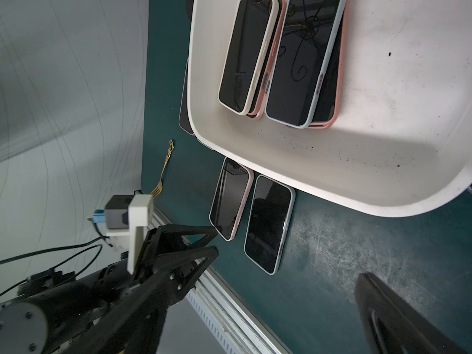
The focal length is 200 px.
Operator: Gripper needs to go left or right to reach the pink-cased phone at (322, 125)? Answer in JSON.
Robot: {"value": "right"}
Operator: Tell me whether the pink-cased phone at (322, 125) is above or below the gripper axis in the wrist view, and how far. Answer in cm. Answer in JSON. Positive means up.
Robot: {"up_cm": 2.8}
